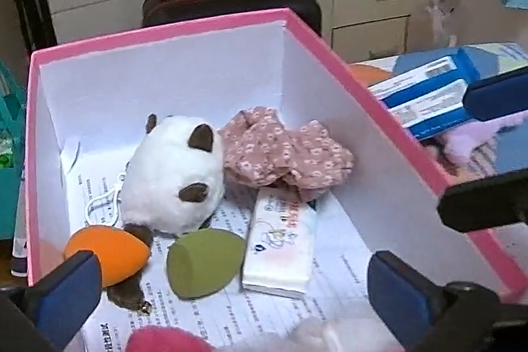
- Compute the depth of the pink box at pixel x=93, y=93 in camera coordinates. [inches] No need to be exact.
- It's 15 in away.
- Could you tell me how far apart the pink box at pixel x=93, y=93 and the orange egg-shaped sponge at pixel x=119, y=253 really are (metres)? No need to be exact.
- ~0.14 m
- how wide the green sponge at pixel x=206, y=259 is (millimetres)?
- Probably around 52 mm.
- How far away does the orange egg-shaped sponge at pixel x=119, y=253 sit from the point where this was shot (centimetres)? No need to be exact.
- Somewhere near 30 cm.
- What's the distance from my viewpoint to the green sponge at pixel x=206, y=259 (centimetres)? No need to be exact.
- Somewhere near 31 cm.
